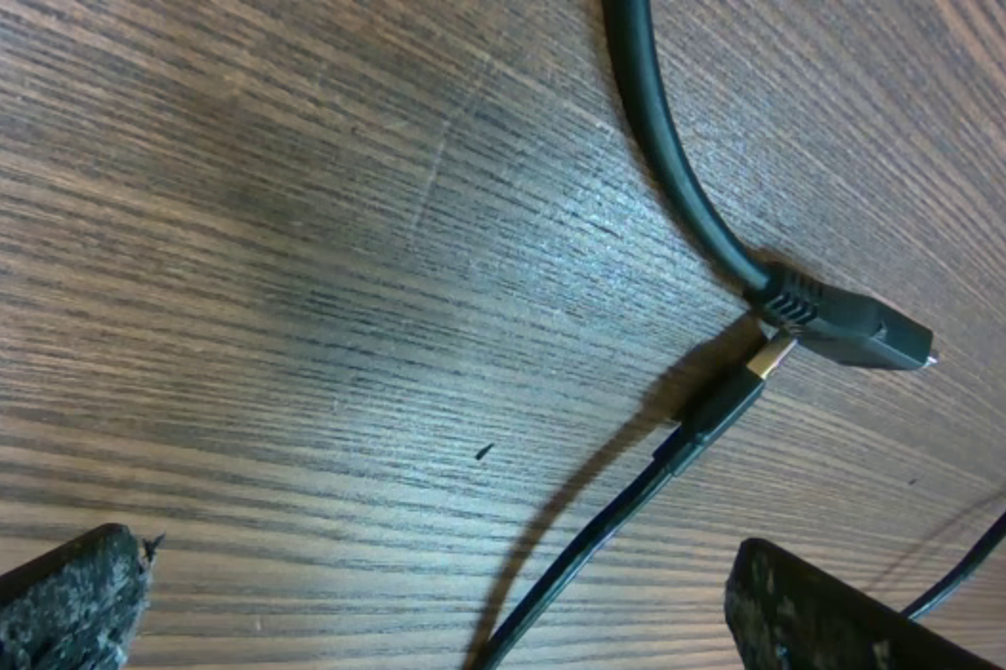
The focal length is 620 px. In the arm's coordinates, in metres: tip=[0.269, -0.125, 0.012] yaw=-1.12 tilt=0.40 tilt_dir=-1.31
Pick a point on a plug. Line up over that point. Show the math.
Plug: pixel (846, 325)
Going straight down, the gripper lands at: (381, 453)
Offset right in the picture: about 0.098 m
Offset up in the picture: about 0.016 m
Picture right, in the arm's axes = (cos(yaw), sin(yaw)) = (cos(-1.12), sin(-1.12)) = (0.436, -0.900)
Picture up, in the arm's axes = (-sin(yaw), cos(yaw)) = (0.900, 0.436)
Move = offset right * picture right + offset up * picture up = 0.098 * (0.436, -0.900) + 0.016 * (0.900, 0.436) = (0.057, -0.081) m
Target = tip + move = (0.269, -0.125) + (0.057, -0.081) = (0.326, -0.206) m
Length of the move = sqrt(0.057^2 + (-0.081)^2) = 0.099 m
Lined up before moving (within 0.02 m)? 0.099 >= 0.02, so no
